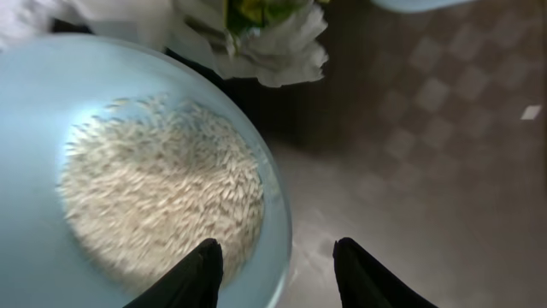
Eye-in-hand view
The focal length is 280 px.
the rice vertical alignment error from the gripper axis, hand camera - 0.6 cm up.
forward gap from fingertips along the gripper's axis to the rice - 3.2 cm.
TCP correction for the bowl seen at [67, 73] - 7.0 cm to the left, 5.6 cm up.
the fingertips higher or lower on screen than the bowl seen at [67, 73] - Lower.
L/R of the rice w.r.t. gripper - Left.
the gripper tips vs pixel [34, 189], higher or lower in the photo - Lower.
